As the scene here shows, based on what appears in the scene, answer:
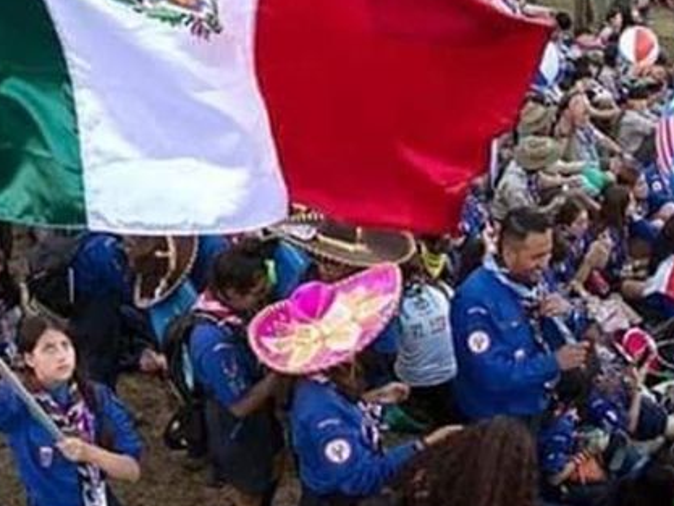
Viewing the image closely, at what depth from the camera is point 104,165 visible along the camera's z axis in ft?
12.9

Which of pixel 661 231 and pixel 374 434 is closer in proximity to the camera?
pixel 374 434

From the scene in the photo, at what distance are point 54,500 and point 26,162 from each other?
61.7 inches

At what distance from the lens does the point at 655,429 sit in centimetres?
662

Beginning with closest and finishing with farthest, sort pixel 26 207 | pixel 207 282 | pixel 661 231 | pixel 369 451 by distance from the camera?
pixel 26 207 < pixel 369 451 < pixel 207 282 < pixel 661 231

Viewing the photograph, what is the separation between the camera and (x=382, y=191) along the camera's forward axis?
13.9 ft

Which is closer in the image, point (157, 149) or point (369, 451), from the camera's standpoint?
point (157, 149)

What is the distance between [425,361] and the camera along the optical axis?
631 cm

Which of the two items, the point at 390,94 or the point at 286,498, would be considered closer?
the point at 390,94

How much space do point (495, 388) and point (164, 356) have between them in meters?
2.01

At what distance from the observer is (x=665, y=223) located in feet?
25.4

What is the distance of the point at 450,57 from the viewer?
4204 millimetres

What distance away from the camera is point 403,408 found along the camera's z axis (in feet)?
22.2

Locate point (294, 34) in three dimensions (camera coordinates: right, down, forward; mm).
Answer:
(-127, -659, 4113)

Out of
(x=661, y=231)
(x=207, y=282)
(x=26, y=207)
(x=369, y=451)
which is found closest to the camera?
(x=26, y=207)

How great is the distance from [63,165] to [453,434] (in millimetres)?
1472

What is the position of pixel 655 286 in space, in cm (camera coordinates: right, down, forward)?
(177, 19, 760)

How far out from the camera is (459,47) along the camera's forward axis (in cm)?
420

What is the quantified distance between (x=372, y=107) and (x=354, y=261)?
1.67 m

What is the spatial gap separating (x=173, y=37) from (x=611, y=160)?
6861 mm

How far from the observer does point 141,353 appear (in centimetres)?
774

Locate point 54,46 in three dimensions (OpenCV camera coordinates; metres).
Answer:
(-0.82, -0.60, 3.93)

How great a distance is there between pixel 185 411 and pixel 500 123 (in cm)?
315
